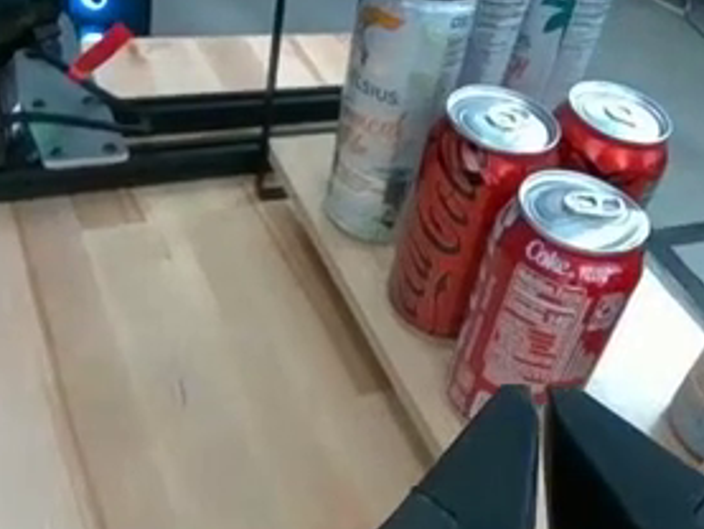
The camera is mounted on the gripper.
**Find which of the point at (151, 202) and the point at (392, 362) lies farther from the camera.**
the point at (151, 202)

**Find which of the point at (494, 41) and the point at (461, 225) lies farther from the camera.**
the point at (494, 41)

**camera to the point at (385, 431) distance pls**
about 17.5 inches

